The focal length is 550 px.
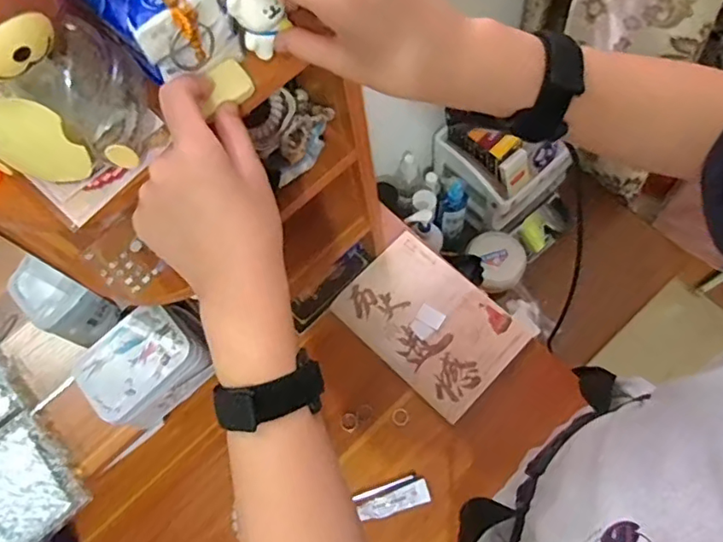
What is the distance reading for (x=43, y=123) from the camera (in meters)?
0.282

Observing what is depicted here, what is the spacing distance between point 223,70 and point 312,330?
400mm

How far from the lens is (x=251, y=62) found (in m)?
0.355

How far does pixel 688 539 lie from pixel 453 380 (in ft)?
1.318

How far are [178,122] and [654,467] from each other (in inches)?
13.16

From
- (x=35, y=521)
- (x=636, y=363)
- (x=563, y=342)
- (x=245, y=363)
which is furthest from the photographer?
(x=636, y=363)

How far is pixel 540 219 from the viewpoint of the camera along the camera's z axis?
950mm

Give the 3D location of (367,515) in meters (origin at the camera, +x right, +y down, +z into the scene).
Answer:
(0.007, 0.273, 0.609)

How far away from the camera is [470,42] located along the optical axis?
30.4cm

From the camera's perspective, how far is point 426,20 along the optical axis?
0.970 ft

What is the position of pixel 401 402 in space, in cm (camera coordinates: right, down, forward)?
(4.9, 15.8, 65.9)

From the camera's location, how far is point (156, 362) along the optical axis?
51.7 cm

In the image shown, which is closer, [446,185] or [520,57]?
[520,57]

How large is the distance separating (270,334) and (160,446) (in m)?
0.469

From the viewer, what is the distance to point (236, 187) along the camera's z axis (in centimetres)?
30.1

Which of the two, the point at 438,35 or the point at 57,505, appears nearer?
the point at 438,35

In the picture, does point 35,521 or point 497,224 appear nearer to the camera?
point 35,521

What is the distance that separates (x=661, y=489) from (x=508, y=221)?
2.142ft

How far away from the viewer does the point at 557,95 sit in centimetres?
31.1

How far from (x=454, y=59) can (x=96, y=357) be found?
0.423m

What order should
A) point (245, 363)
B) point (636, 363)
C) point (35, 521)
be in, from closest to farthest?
1. point (245, 363)
2. point (35, 521)
3. point (636, 363)

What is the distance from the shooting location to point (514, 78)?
12.17 inches

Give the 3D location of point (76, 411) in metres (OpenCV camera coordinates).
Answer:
(-0.303, 0.150, 0.594)
